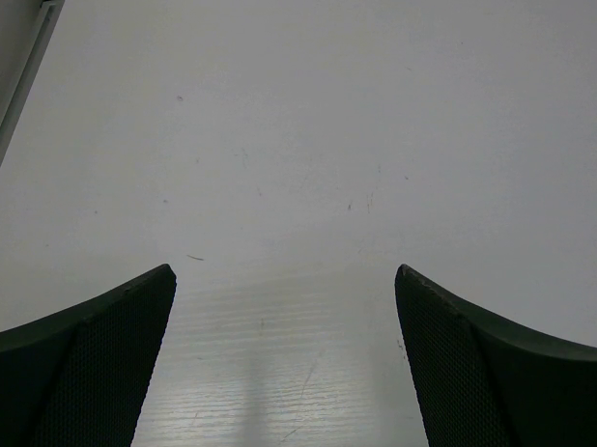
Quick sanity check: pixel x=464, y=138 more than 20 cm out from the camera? Yes
